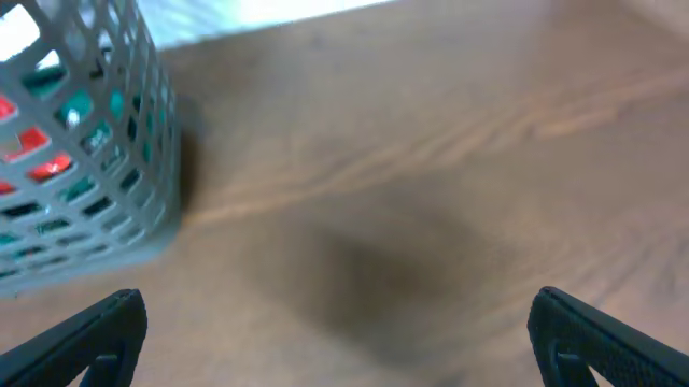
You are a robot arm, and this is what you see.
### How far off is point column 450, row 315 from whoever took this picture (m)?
Its depth is about 0.27 m.

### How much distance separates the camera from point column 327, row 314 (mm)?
The camera is 281 mm from point column 327, row 314.

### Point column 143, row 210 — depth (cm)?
Maybe 27 cm.

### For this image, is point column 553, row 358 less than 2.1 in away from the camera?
No.

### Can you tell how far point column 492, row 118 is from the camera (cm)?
Somewhere near 39 cm.

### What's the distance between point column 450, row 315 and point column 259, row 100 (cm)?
roughly 34 cm

